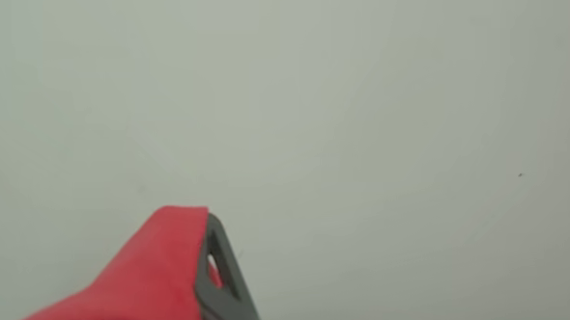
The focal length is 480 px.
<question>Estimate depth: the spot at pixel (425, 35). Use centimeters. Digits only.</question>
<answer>54.6</answer>
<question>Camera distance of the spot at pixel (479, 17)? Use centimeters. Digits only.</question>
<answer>55.2</answer>
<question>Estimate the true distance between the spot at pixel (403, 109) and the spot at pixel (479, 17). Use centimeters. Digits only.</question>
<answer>12.1</answer>
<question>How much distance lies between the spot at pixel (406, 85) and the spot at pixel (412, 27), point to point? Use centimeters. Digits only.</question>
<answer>6.0</answer>
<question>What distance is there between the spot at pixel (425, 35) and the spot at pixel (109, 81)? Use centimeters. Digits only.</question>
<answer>34.4</answer>
